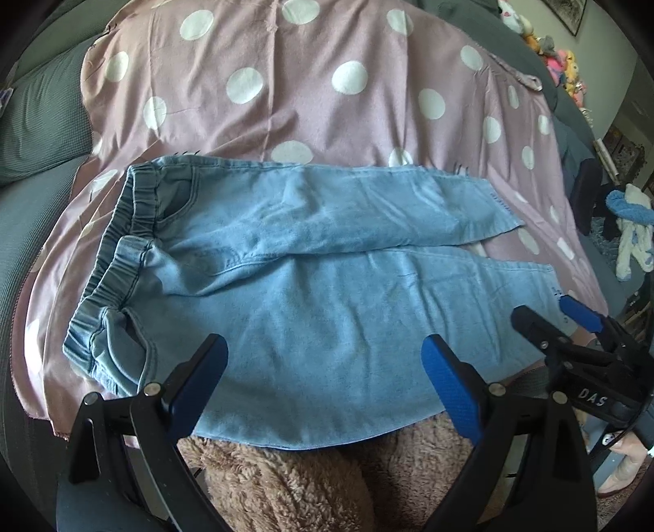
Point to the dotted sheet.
285,93

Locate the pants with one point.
310,262

